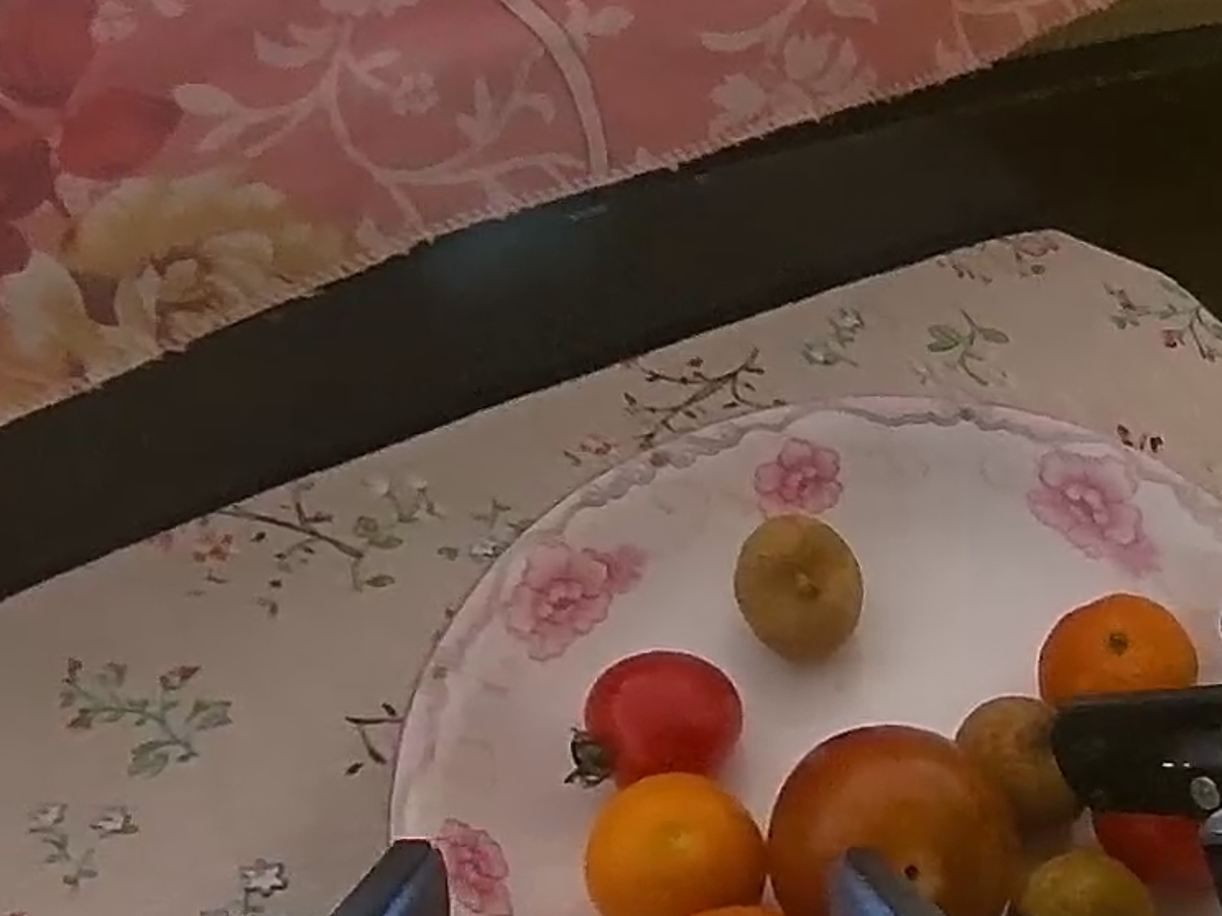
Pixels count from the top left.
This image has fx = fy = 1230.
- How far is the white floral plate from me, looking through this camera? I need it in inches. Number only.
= 10.5
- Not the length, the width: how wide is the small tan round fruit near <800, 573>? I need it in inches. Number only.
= 1.1
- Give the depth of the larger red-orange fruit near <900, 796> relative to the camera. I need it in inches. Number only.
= 7.7
